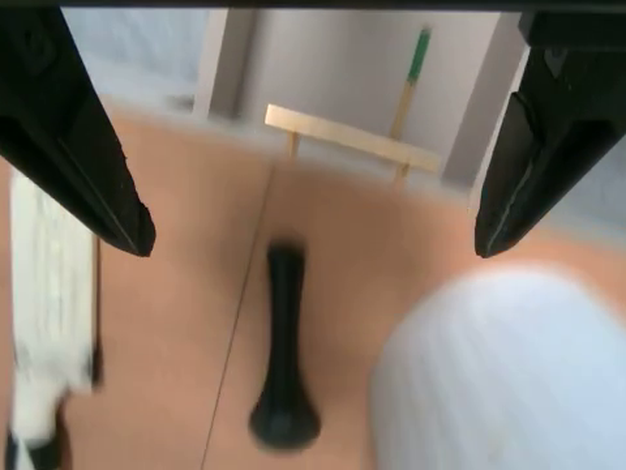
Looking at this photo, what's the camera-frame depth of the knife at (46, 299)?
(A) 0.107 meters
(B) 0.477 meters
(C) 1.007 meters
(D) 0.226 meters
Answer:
D
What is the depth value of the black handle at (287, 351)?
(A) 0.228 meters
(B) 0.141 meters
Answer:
A
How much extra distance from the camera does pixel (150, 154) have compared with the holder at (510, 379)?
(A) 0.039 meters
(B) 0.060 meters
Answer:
A
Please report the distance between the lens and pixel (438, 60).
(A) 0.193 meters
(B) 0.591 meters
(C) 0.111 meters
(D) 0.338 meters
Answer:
B
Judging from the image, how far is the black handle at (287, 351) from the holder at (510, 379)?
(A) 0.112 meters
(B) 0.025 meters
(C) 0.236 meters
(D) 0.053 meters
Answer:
A
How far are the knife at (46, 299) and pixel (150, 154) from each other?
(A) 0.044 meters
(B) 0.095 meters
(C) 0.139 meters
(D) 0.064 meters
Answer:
B
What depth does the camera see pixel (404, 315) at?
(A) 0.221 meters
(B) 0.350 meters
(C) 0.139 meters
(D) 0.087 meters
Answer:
A
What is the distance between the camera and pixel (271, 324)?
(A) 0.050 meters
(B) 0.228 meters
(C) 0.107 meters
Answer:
B
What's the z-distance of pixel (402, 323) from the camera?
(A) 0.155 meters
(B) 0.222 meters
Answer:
B
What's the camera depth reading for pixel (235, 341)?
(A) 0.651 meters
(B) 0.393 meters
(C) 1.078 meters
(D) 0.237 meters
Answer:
D
